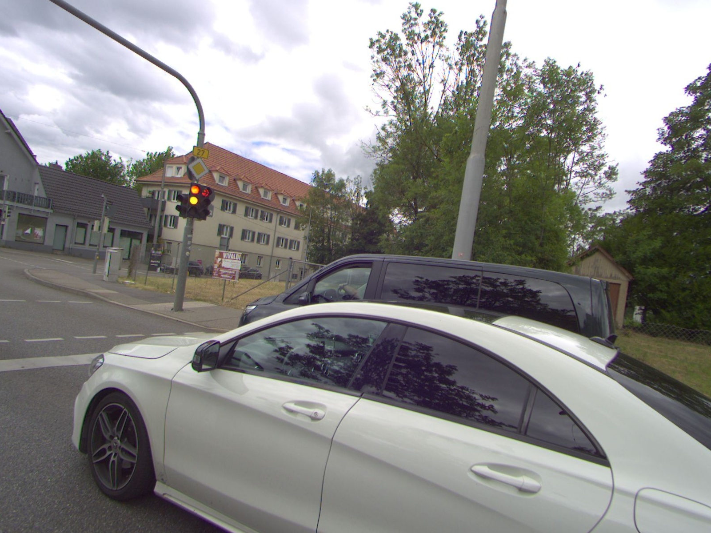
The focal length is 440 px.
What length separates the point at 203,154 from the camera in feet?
37.4

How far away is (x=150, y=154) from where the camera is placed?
5899 cm

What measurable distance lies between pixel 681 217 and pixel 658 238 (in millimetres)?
1521

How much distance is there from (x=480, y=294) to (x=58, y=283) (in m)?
14.3

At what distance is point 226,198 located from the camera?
5243 cm

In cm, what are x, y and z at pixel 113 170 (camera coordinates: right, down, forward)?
(-2745, -1046, 4997)

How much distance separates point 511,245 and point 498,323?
10.0m

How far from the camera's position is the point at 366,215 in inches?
1840

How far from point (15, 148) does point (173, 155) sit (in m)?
24.3

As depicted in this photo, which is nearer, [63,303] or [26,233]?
[63,303]

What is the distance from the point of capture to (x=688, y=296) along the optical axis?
65.3ft

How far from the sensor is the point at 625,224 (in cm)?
2260

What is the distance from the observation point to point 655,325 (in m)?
20.3

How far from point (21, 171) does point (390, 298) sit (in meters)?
46.6

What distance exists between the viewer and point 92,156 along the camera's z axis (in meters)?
49.5

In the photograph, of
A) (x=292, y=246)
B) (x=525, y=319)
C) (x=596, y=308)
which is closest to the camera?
(x=525, y=319)

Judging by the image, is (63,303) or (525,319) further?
(63,303)

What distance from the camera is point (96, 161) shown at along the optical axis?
160ft

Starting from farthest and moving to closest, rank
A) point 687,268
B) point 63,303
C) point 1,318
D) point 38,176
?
point 38,176 > point 687,268 > point 63,303 > point 1,318

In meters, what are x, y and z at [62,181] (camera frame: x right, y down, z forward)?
(-26.25, -7.32, 39.47)

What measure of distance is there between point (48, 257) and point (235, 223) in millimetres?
22289

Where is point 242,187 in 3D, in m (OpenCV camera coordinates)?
(-14.11, -9.46, 55.19)

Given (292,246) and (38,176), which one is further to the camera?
(292,246)
